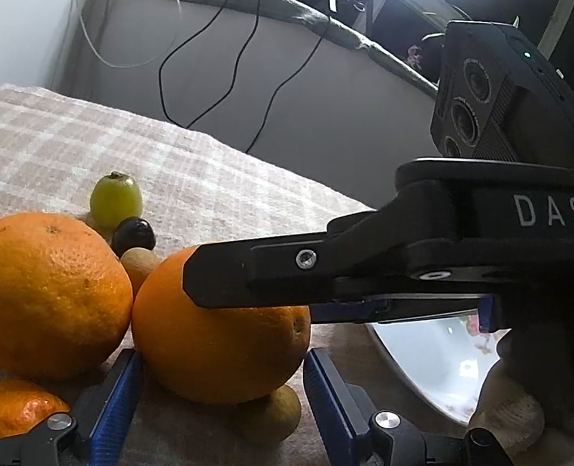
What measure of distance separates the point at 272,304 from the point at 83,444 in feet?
0.198

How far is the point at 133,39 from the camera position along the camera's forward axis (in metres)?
0.475

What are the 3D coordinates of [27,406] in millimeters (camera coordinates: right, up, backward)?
(-75, -51, -68)

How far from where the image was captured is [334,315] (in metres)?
0.152

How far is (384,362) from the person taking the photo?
0.216m

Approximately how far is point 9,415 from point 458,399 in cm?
26.8

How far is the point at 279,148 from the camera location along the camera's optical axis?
0.654 metres

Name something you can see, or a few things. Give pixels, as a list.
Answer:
- white knit glove (527, 429)

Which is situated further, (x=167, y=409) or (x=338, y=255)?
(x=167, y=409)

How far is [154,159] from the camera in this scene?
0.263 meters

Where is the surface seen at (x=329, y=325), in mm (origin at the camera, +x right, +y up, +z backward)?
(30, -61, -219)

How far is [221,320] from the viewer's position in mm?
98

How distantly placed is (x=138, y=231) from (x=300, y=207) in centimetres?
17.7

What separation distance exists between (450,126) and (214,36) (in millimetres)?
480

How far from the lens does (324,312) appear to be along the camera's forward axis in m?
0.152

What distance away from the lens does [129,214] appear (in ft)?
0.600

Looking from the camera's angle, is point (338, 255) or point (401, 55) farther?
point (401, 55)

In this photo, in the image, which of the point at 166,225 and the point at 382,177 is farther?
the point at 382,177
